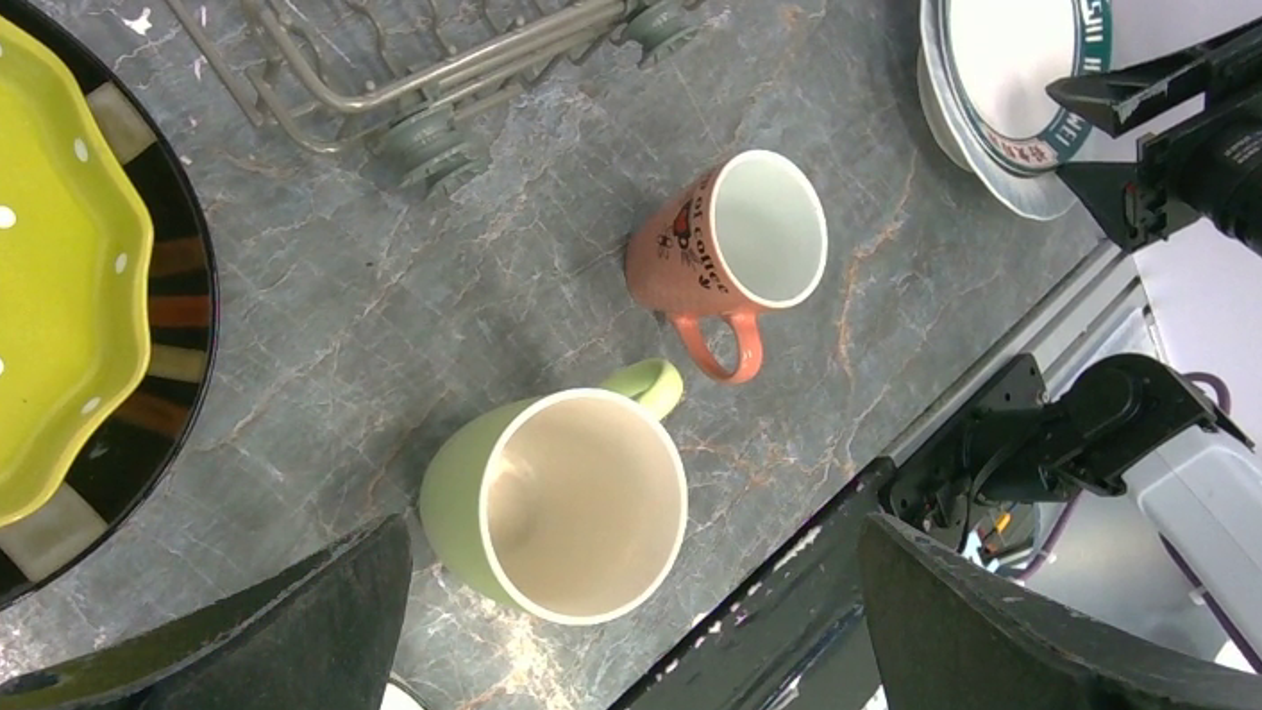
Query: If you read the image row by row starting at the top edge, which of the salmon-pink mug at [755, 254] or the light-green mug at [555, 487] comes up first?
Result: The salmon-pink mug
Query: Reading the scene left to right like a line of text, which comes first, the salmon-pink mug at [755, 254] or the light-green mug at [555, 487]?
Result: The light-green mug
Query: To swap the salmon-pink mug at [755, 254] and the light-green mug at [555, 487], which way should someone at the camera slide the light-green mug at [555, 487], right or left?
Result: Right
Query: If the photo were a map with north at the top, would the light-green mug at [555, 487] be north of the salmon-pink mug at [755, 254]?
Result: No
